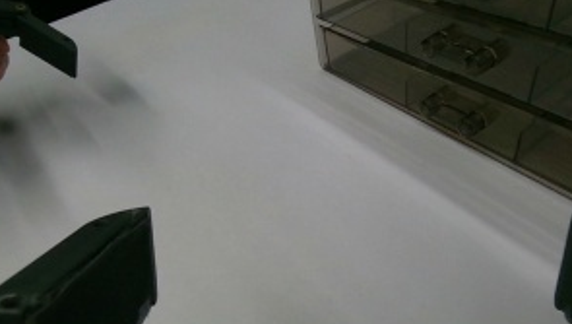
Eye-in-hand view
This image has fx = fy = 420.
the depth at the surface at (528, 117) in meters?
~0.181 metres.

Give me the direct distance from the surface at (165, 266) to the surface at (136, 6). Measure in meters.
~0.370 metres.

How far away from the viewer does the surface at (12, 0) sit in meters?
~0.289 metres.

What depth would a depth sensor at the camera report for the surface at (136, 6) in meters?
~0.484 metres.

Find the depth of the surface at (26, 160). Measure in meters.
~0.305 metres.

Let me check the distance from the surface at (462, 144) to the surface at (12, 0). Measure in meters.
~0.294 metres.

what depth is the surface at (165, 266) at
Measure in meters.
~0.206 metres.

